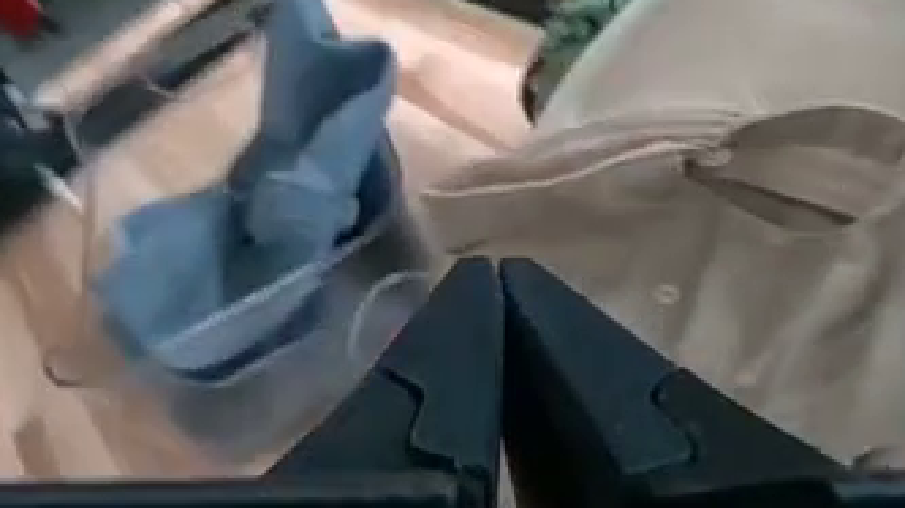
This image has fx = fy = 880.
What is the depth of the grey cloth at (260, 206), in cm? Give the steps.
Actual size: about 16.9 cm
Edges: (157, 359), (372, 42)
Apparent size = sqrt((372 - 157)^2 + (359 - 42)^2) = 383 px
Depth = focal length * actual size / apparent size = 880 * 16.9 / 383 = 38.8 cm
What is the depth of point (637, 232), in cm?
33.2
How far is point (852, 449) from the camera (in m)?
0.22
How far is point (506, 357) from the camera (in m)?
0.09
